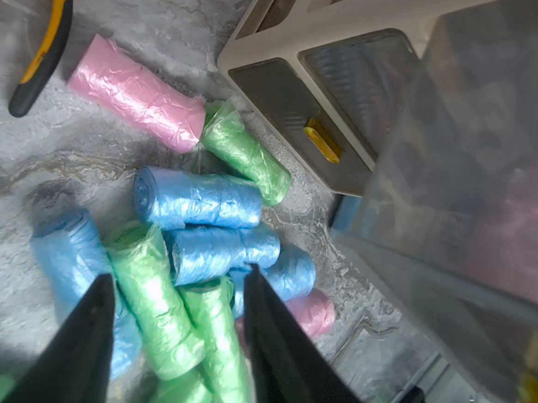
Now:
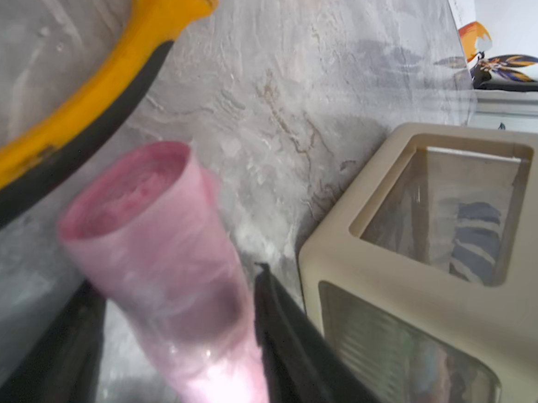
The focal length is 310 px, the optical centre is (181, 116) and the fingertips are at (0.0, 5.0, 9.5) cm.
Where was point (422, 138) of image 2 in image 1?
out of view
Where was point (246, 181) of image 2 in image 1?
[158, 41]
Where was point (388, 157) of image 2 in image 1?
out of view
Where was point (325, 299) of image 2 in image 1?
[239, 81]
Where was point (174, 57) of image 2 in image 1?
[82, 0]
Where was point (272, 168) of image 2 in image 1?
[174, 28]
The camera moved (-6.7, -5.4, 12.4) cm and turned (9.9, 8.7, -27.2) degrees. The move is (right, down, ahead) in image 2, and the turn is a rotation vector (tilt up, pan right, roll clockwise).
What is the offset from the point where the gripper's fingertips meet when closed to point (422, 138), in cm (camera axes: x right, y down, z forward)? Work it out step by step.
Same point in image 1: out of view, so can't triangulate
Estimated depth ~ 21.8 cm
Right of the camera = (x - centre x) * depth / focal length = (422 - 181) * 21.8 / 310 = 16.9 cm
Down from the camera = (y - centre y) * depth / focal length = (138 - 116) * 21.8 / 310 = 1.5 cm
Offset = (right, down, depth) - fingertips = (16.9, 1.5, 21.8) - (0.0, 5.0, 9.5) = (16.9, -3.5, 12.3) cm
Would the fingertips close on that exact spot? no
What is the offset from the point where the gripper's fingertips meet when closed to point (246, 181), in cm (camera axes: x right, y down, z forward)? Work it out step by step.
Same point in image 1: (158, 41)
Lens distortion: small
Without the rotation = (158, 41) rotated by (-9.9, -8.7, 27.2) degrees = (137, 80)
Disparity in x = 137 - 246 = -109 px
Pixels from centre = 137 - 181 = -44 px
Depth = (focal length * move right - pixels from centre * move ahead) / disparity = (310 * (-6.7) - (-44) * 12.4) / (-109) = (-2077 - (-545.6)) / (-109) = -1531.4 / (-109) = 14.0 cm
Right of the camera ~ 2.9 cm
Down from the camera ~ 2.7 cm
Offset = (right, down, depth) - fingertips = (2.9, 2.7, 14.0) - (0.0, 5.0, 9.5) = (2.9, -2.3, 4.5) cm
Would the fingertips close on that exact spot? no
